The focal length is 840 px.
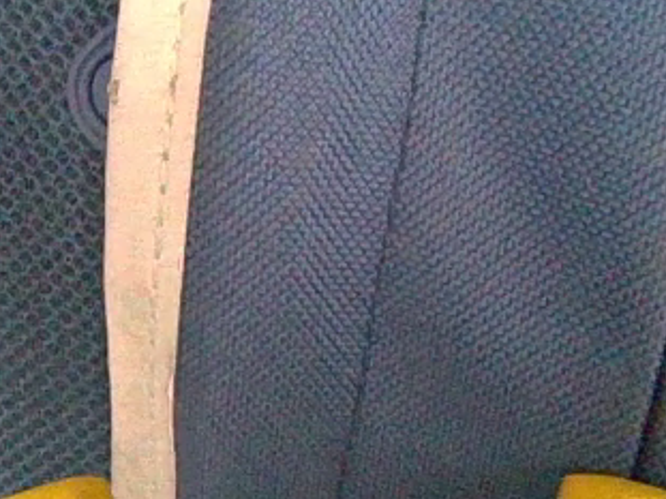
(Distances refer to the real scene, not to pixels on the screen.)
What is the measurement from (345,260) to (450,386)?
2.0cm

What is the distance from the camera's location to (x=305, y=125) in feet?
0.295

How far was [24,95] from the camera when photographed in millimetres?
95

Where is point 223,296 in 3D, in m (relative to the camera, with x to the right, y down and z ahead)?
(-0.013, 0.005, 0.098)

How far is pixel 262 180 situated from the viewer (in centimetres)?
9.2

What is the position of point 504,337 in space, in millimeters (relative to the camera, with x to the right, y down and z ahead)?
(19, 10, 96)

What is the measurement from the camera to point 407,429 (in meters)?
0.102

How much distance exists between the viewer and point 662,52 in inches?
3.33

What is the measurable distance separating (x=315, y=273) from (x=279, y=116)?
0.018 m

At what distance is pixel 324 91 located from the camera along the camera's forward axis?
8.9 centimetres

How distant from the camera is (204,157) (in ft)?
0.301

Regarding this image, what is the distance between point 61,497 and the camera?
0.085 m

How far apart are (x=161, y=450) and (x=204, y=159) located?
3.9 cm

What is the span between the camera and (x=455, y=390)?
0.325 feet

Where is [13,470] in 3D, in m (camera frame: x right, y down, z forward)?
(-0.042, 0.029, 0.112)

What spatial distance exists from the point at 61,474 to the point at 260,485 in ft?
0.088
